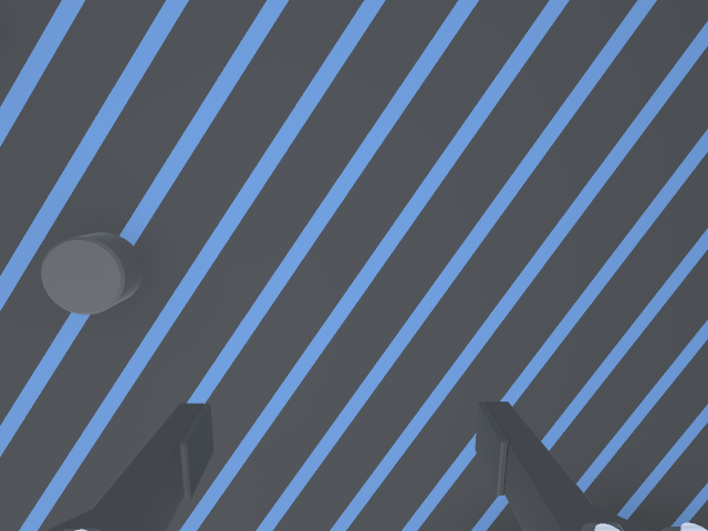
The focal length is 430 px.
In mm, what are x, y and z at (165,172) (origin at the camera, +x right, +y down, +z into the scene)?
(-82, -41, 186)

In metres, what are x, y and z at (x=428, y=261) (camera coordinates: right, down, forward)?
(0.035, -0.002, 0.203)

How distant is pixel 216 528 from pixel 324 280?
0.140 m

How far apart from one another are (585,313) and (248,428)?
0.581ft

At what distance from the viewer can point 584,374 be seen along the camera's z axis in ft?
0.720

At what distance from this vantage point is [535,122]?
7.70 inches

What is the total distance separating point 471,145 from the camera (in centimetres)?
19.5

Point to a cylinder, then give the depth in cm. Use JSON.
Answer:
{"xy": [91, 272], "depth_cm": 17.1}

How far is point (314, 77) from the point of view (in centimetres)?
18.5

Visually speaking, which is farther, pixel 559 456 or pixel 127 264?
pixel 559 456

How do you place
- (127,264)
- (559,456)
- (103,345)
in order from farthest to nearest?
(559,456), (103,345), (127,264)

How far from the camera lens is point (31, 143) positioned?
18.0 cm

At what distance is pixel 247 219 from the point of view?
192 mm

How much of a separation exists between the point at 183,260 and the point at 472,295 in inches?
5.39

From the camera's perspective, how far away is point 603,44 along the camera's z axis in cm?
19.2

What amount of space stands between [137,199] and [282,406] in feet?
0.383

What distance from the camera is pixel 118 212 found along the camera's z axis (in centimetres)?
18.7
